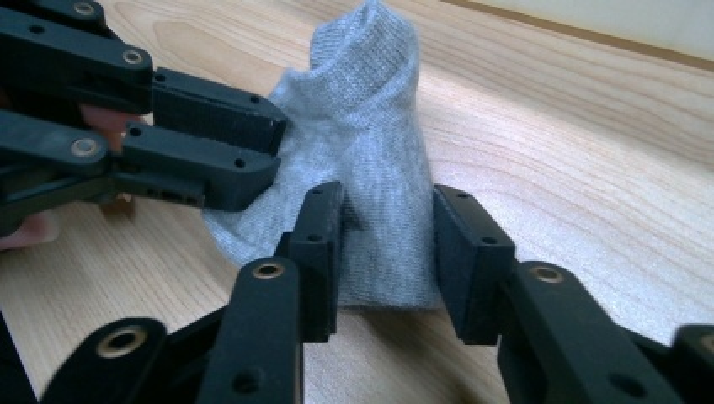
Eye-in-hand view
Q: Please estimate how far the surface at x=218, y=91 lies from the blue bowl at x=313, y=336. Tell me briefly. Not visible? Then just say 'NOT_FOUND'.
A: NOT_FOUND
Q: Point to the sock, then give the depth in inches. Not visible? Then just say 'NOT_FOUND'.
A: x=371, y=101, 3.6 in
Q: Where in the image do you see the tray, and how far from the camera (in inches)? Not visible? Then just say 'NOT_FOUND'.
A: NOT_FOUND
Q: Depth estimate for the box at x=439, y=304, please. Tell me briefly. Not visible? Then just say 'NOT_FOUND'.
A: NOT_FOUND
Q: What depth does the camera see the surface at x=376, y=152 at? Answer in a sentence.
A: In camera coordinates, the surface at x=376, y=152 has a depth of 3.5 in.
